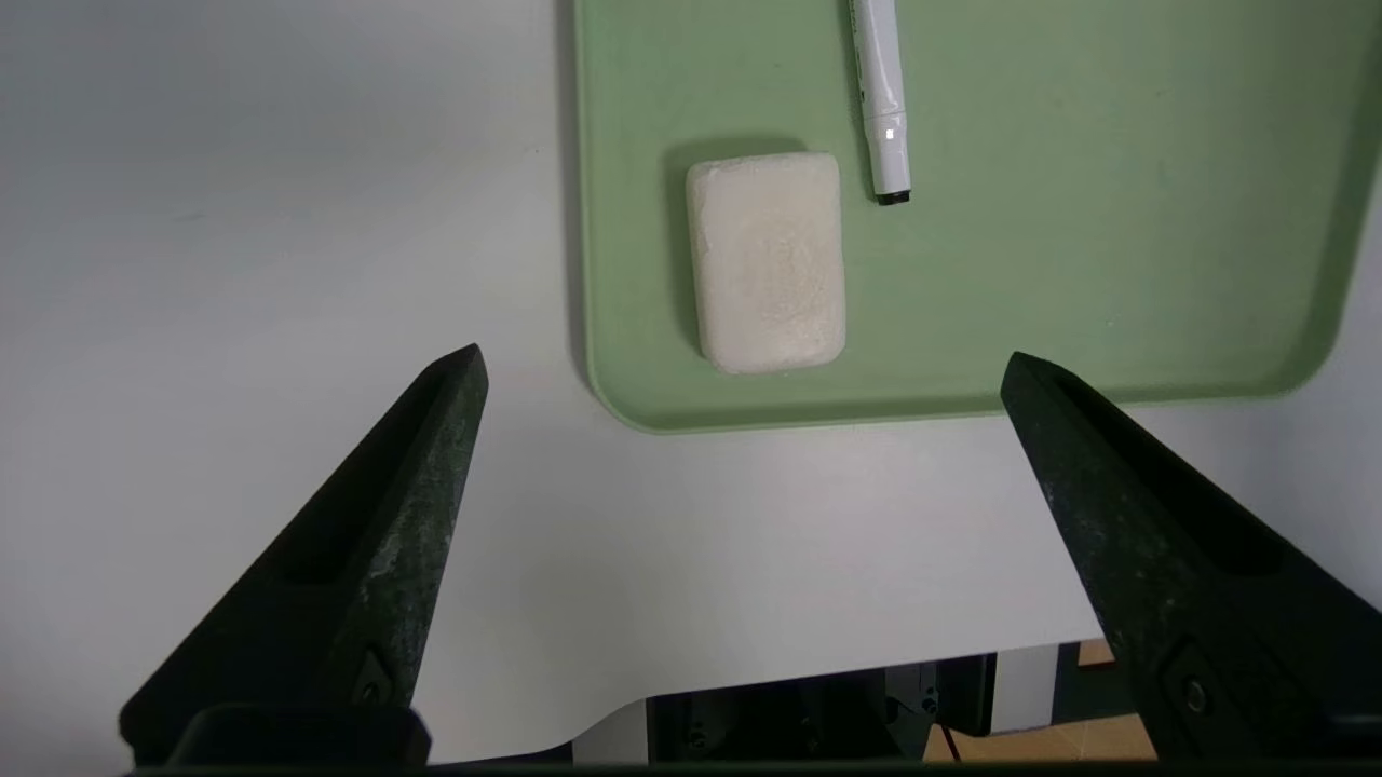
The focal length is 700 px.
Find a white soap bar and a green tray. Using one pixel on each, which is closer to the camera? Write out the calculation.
White soap bar: pixel (760, 198), depth ≈ 26.9 cm
Green tray: pixel (1120, 239), depth ≈ 33.0 cm
Depths: 26.9 < 33.0
Answer: white soap bar
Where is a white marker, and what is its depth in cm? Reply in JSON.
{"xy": [880, 66], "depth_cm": 27.8}
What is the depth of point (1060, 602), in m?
0.379
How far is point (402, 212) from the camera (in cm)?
27.4
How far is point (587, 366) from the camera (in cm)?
29.2
